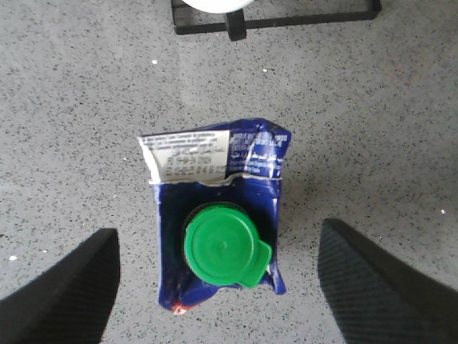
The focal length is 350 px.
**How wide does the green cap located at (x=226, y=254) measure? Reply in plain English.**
Just about 3.7 cm.

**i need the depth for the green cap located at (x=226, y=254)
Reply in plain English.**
About 14.8 cm.

